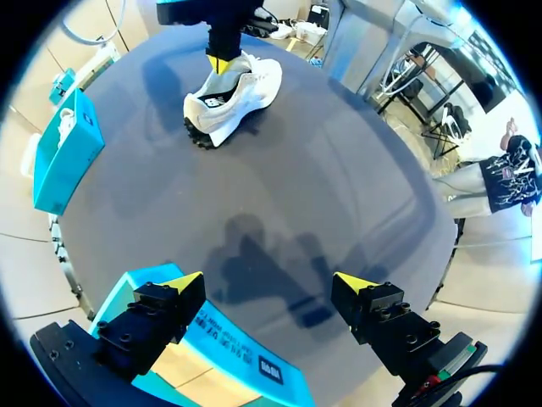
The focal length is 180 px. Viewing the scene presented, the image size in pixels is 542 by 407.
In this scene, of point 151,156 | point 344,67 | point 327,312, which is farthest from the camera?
point 344,67

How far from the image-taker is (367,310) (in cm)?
6.5

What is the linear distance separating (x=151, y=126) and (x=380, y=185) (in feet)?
1.91

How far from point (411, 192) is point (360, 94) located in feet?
2.17

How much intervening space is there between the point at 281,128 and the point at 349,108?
214mm

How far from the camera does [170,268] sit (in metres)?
0.27

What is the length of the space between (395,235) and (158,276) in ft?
1.58

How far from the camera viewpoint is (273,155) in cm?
35.2

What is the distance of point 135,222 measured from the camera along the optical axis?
0.995 ft

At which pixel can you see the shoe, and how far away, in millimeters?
[233,97], 274 millimeters

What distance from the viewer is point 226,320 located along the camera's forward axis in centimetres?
27.6

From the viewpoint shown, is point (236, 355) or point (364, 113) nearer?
point (236, 355)

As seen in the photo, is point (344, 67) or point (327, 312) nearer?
point (327, 312)

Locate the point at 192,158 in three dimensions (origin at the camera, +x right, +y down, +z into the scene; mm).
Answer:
(-159, -101, 338)

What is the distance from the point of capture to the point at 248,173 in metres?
0.34

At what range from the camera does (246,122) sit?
0.36 metres

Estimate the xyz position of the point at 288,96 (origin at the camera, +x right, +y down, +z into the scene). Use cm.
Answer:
(4.7, -28.0, 38.8)

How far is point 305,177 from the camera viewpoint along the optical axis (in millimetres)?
349
